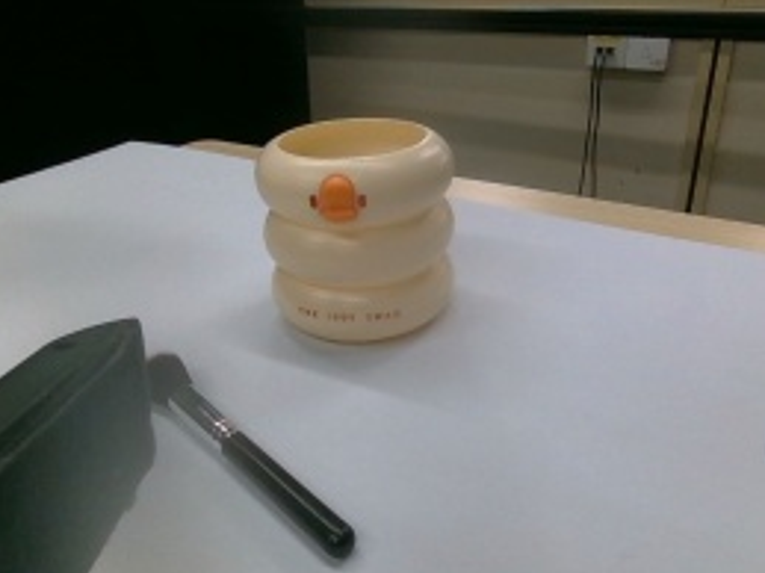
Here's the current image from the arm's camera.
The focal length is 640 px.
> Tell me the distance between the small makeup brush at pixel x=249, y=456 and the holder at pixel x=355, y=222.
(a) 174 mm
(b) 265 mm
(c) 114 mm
(c)
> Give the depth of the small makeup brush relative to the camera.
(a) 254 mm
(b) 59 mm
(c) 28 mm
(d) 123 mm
(a)
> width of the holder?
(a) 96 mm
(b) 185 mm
(a)
